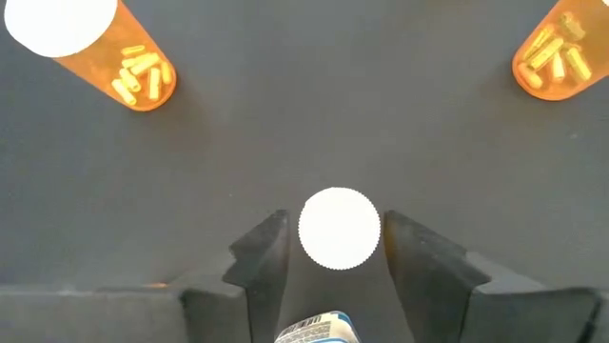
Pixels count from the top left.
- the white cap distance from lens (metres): 0.101
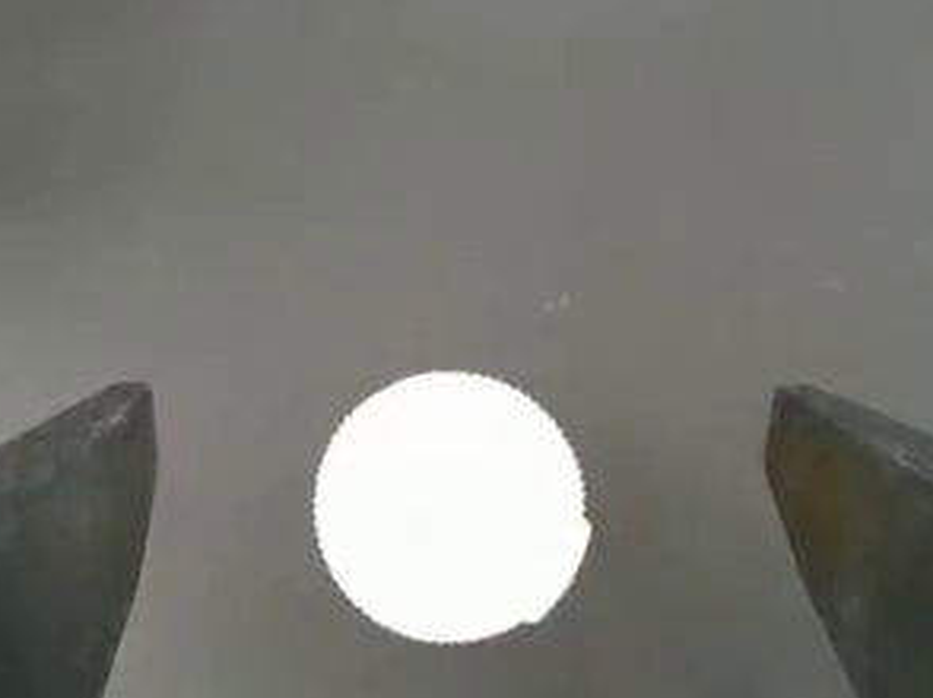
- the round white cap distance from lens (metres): 0.105
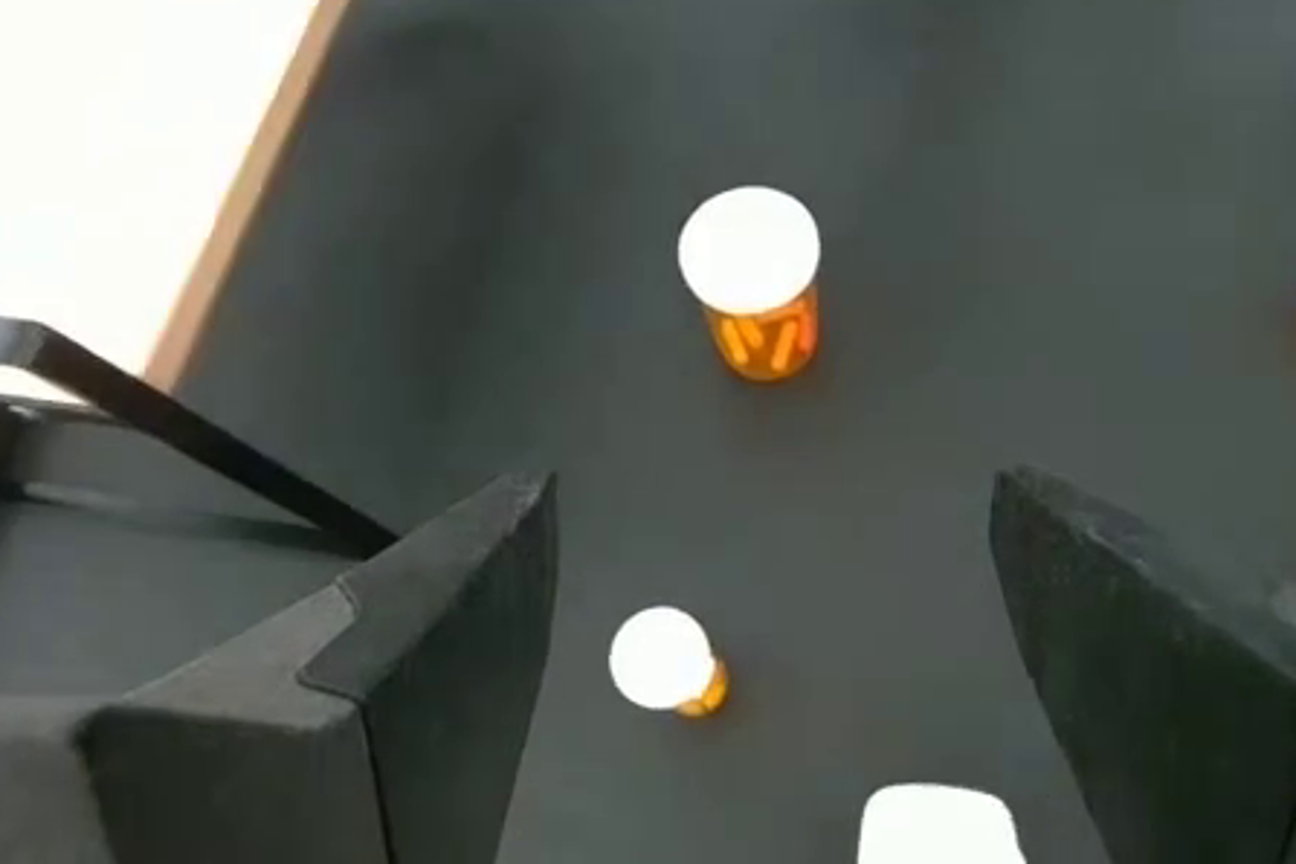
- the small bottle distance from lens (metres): 0.262
